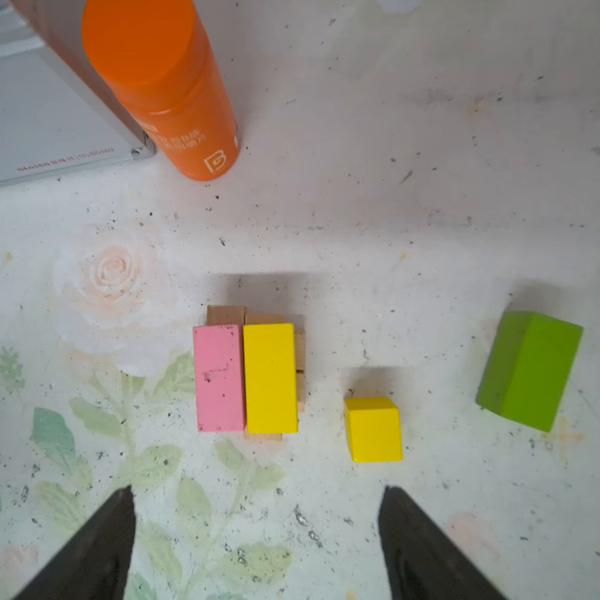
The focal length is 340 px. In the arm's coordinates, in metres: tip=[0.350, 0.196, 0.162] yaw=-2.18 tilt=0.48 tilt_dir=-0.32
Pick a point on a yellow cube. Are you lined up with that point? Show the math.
Yellow cube: at (370, 413)
Where the gripper would land: (280, 401)
Gap right in the picture ≈ 0.054 m
Gap up in the picture ≈ -0.010 m
Picture right, in the arm's axes = (cos(yaw), sin(yaw)) = (cos(-2.18), sin(-2.18)) = (-0.572, -0.820)
Picture up, in the arm's axes = (-sin(yaw), cos(yaw)) = (0.820, -0.572)
Move = gap right * picture right + gap up * picture up = 0.054 * (-0.572, -0.820) + (-0.010) * (0.820, -0.572) = (-0.039, -0.039) m
New position = tip + move = (0.350, 0.196) + (-0.039, -0.039) = (0.311, 0.157) m
Distance to move = sqrt((-0.039)^2 + (-0.039)^2) = 0.055 m
Lined up (within 0.02 m)? 0.055 >= 0.02, so no
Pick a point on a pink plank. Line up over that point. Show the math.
Pink plank: at (221, 399)
Where the gripper would land: (280, 401)
Gap right in the picture ≈ -0.034 m
Gap up in the picture ≈ 0.000 m
Picture right, in the arm's axes = (cos(yaw), sin(yaw)) = (cos(-2.18), sin(-2.18)) = (-0.572, -0.820)
Picture up, in the arm's axes = (-sin(yaw), cos(yaw)) = (0.820, -0.572)
Move = gap right * picture right + gap up * picture up = -0.034 * (-0.572, -0.820) + 0.000 * (0.820, -0.572) = (0.019, 0.028) m
New position = tip + move = (0.350, 0.196) + (0.019, 0.028) = (0.369, 0.224) m
Distance to move = sqrt(0.019^2 + 0.028^2) = 0.034 m
Lined up to begin with (within 0.02 m)? 0.034 >= 0.02, so no
